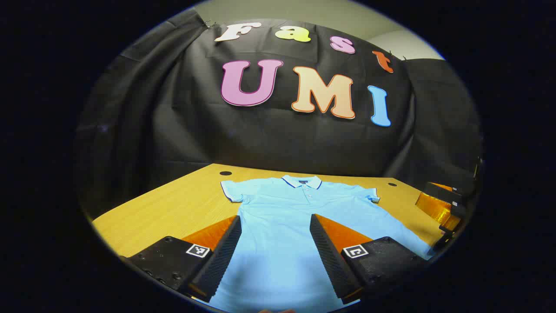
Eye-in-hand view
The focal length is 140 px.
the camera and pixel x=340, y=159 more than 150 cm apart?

Nope

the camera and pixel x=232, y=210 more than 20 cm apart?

Yep

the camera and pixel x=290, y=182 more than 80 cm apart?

Nope

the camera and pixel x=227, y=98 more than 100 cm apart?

Nope

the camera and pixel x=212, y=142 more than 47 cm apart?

Yep

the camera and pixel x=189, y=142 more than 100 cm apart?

Nope

